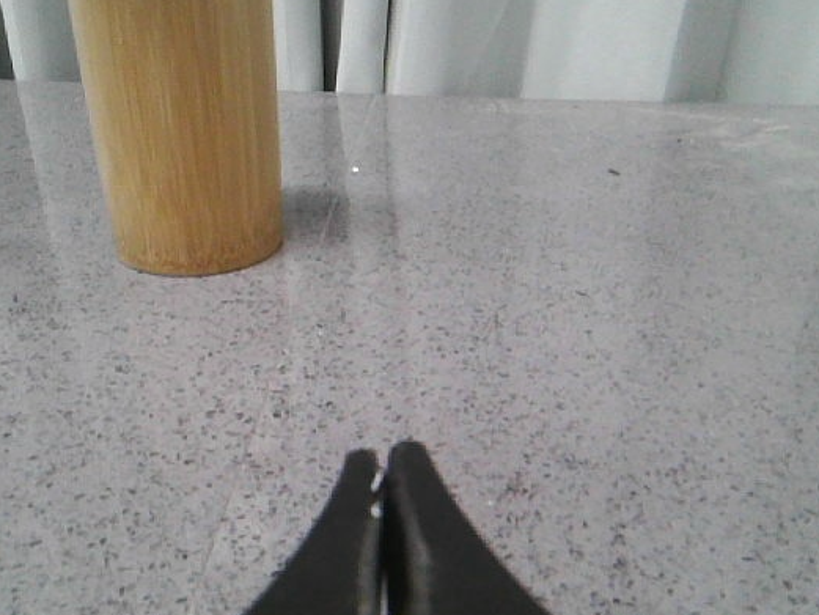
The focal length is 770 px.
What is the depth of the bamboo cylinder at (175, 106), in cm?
32.4
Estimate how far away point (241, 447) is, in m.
0.243
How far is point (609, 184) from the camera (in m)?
0.470
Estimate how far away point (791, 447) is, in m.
0.246
